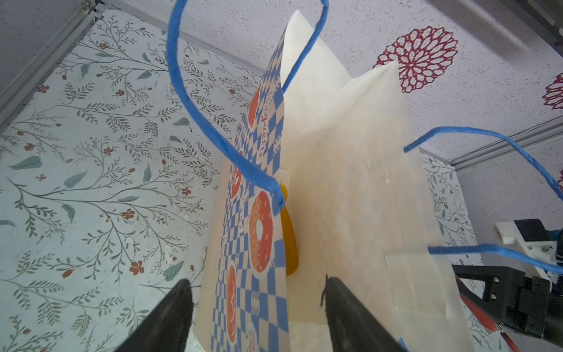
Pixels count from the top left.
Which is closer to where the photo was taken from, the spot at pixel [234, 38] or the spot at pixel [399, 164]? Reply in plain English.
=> The spot at pixel [399, 164], I think.
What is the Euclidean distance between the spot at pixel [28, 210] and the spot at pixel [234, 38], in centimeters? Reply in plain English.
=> About 49.8 centimeters, straight-line.
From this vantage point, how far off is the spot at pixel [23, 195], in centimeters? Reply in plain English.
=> It's roughly 24.5 centimeters from the lens.
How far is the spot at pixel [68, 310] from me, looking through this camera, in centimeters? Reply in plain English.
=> It's 23.3 centimeters away.
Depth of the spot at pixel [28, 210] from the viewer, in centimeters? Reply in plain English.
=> Close to 24.3 centimeters.
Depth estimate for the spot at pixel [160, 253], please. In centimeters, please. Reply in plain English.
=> It's 29.8 centimeters away.
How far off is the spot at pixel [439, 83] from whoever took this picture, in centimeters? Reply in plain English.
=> It's about 57.7 centimeters away.
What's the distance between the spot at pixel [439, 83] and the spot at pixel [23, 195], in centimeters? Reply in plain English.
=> I'd say 86.6 centimeters.
